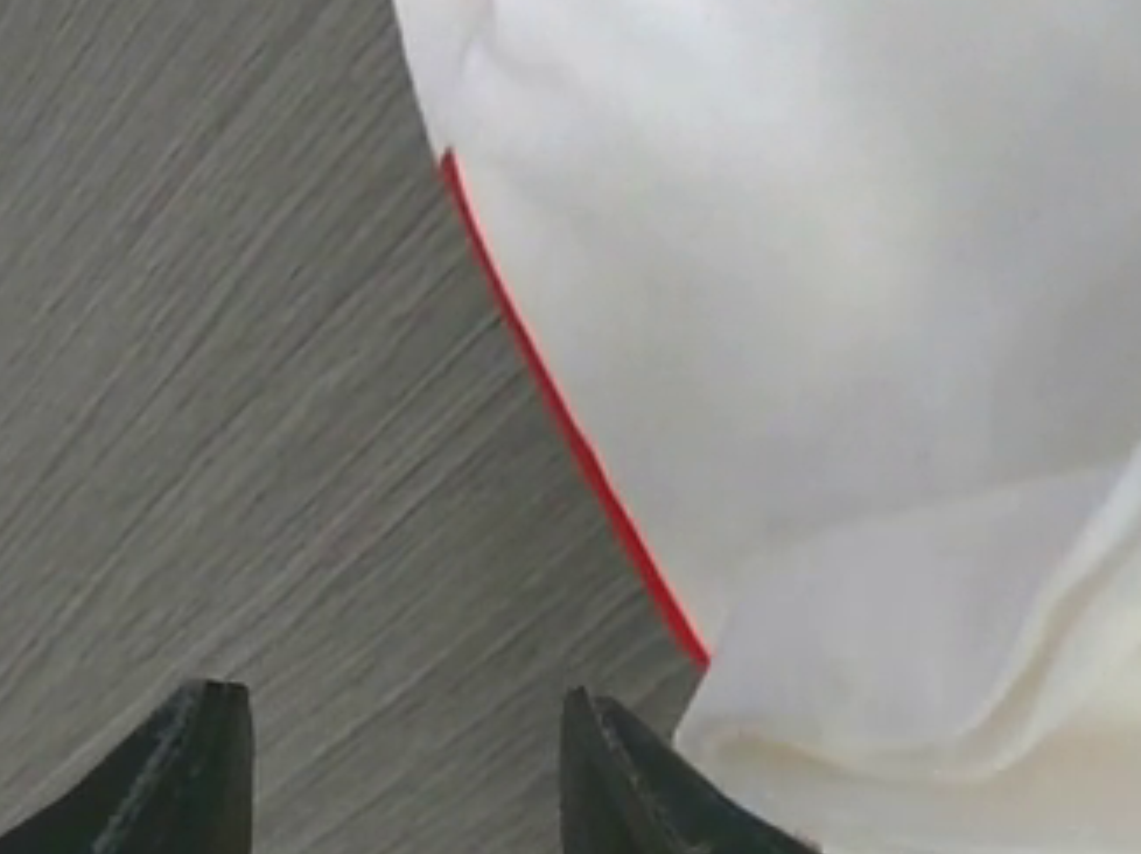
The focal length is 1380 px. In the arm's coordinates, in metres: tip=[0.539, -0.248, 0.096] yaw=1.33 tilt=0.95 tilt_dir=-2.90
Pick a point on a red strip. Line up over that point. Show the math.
Red strip: at (582, 449)
Where the gripper would land: (670, 643)
Error right in the picture ≈ -0.008 m
Error up in the picture ≈ 0.030 m
Picture right, in the arm's axes = (cos(yaw), sin(yaw)) = (cos(1.33), sin(1.33)) = (0.238, 0.971)
Picture up, in the arm's axes = (-sin(yaw), cos(yaw)) = (-0.971, 0.238)
Move = error right * picture right + error up * picture up = -0.008 * (0.238, 0.971) + 0.030 * (-0.971, 0.238) = (-0.031, -0.001) m
New position = tip + move = (0.539, -0.248) + (-0.031, -0.001) = (0.508, -0.249) m
Length of the move = sqrt((-0.031)^2 + (-0.001)^2) = 0.031 m
Already lined up (within 0.02 m)? 0.031 >= 0.02, so no
